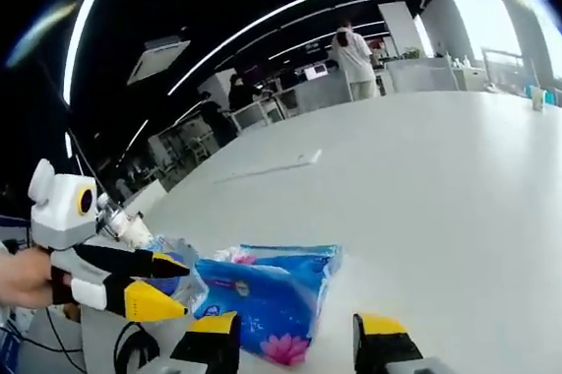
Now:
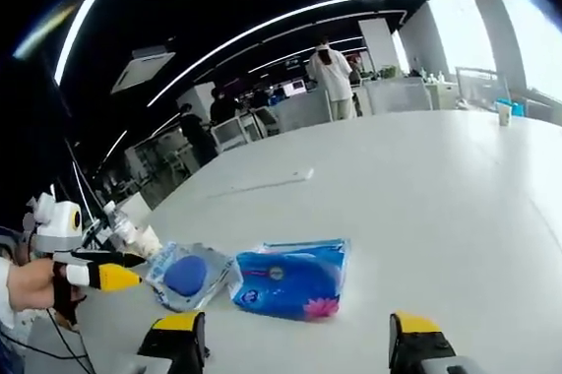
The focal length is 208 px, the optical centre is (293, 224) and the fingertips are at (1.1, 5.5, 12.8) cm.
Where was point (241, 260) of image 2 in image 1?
[200, 268]
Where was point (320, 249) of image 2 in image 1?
[303, 259]
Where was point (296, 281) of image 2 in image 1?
[264, 303]
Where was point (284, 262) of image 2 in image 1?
[250, 277]
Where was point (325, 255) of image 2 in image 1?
[300, 274]
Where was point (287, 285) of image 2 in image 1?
[254, 306]
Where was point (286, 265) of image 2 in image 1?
[252, 280]
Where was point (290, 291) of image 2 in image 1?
[257, 314]
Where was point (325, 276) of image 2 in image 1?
[298, 301]
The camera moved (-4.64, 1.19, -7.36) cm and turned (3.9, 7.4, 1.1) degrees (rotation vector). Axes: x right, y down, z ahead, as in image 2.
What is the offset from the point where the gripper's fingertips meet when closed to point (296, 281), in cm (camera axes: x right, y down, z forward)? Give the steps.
Match in image 1: (264, 303)
Lens distortion: small
With the camera's turn undone = (264, 303) rotated by (-3.9, -7.4, -1.1) degrees = (236, 323)
Parallax in x = 236 - 296 = -60 px
Pixels from centre = 236 - 293 = -57 px
Depth = (focal length * move right - pixels from centre * move ahead) / parallax = (208 * (-4.64) - (-57) * (-7.36)) / (-60) = (-965.12 - 419.52) / (-60) = -1384.64 / (-60) = 23.1 cm
Right of the camera ~ 0.4 cm
Down from the camera ~ 6.6 cm
Offset = (right, down, depth) - fingertips = (0.4, 6.6, 23.1) - (1.1, 5.5, 12.8) = (-0.7, 1.1, 10.3) cm
Would the fingertips close on that exact spot? no
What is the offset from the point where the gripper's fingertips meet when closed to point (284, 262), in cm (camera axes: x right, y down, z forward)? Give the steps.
Match in image 1: (250, 277)
Lens distortion: small
With the camera's turn undone = (250, 277) rotated by (-3.9, -7.4, -1.1) degrees = (221, 296)
Parallax in x = 221 - 284 = -63 px
Pixels from centre = 221 - 293 = -72 px
Depth = (focal length * move right - pixels from centre * move ahead) / parallax = (208 * (-4.64) - (-72) * (-7.36)) / (-63) = (-965.12 - 529.92) / (-63) = -1495.04 / (-63) = 23.7 cm
Right of the camera = (x - centre x) * depth / focal length = (284 - 293) * 23.7 / 208 = -1.0 cm
Down from the camera = (y - centre y) * depth / focal length = (262 - 224) * 23.7 / 208 = 4.3 cm
Offset = (right, down, depth) - fingertips = (-1.0, 4.3, 23.7) - (1.1, 5.5, 12.8) = (-2.1, -1.2, 10.9) cm
Would the fingertips close on that exact spot? no
